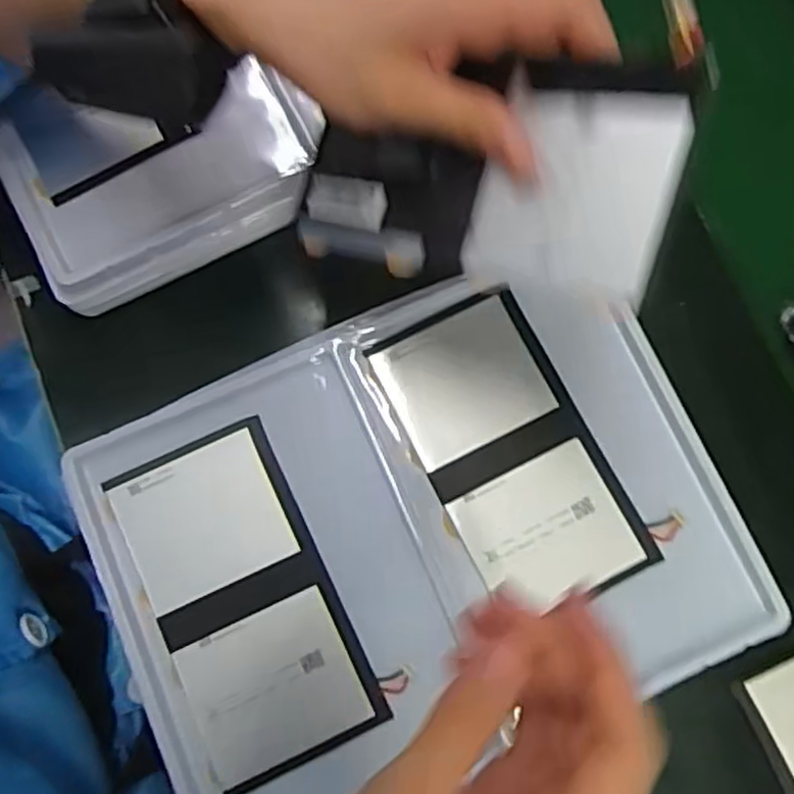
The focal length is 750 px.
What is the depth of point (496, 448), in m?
0.409
